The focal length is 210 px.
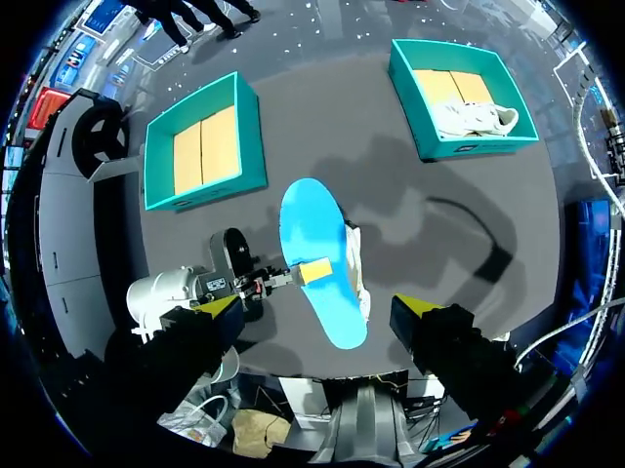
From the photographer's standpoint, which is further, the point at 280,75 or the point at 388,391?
the point at 388,391

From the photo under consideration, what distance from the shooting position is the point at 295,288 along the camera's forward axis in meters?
0.54

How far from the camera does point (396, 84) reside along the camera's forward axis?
1.437ft

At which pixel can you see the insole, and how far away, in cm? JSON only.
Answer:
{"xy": [318, 244], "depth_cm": 26.8}

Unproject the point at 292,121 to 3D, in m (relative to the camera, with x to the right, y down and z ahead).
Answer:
(-0.068, -0.286, 0.520)

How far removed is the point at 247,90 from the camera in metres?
0.46

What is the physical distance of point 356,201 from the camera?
50.0 cm

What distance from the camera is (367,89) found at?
1.571 ft

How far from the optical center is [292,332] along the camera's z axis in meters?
0.54

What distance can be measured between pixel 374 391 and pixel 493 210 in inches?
33.71

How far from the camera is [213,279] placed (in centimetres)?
24.1

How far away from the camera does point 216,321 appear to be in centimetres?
7.4

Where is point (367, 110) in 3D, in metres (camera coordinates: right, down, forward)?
(0.135, -0.306, 0.483)

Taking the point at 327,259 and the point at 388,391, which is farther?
the point at 388,391

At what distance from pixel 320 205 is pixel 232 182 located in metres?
0.26

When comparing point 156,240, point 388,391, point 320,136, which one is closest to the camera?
point 320,136

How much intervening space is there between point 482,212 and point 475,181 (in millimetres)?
86

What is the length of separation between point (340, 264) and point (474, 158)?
49.9 cm
